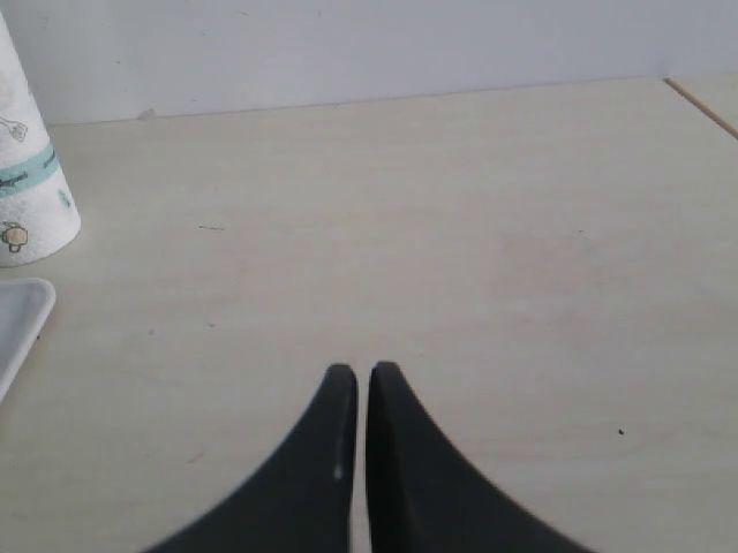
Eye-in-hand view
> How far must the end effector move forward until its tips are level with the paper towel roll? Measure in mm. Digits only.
319
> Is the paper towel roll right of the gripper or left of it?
left
